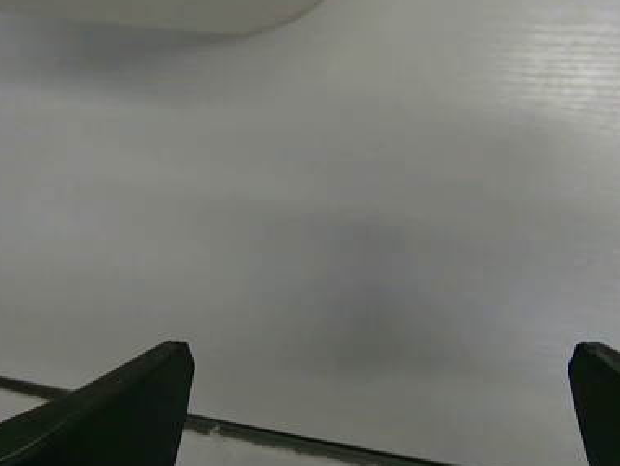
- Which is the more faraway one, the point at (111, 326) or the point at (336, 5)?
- The point at (111, 326)
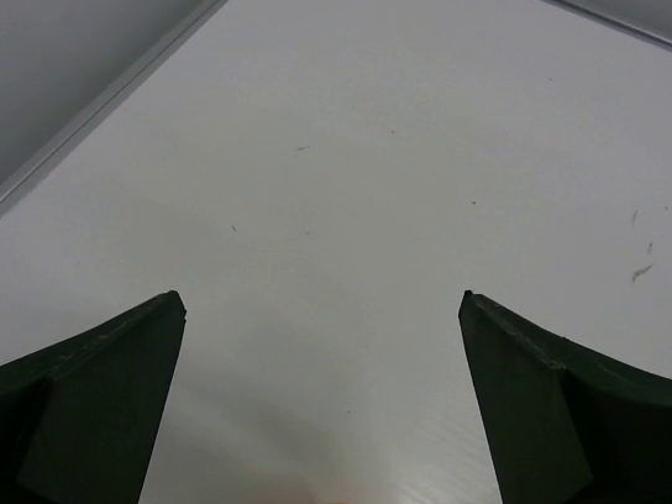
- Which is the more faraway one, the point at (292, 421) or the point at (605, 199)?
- The point at (605, 199)
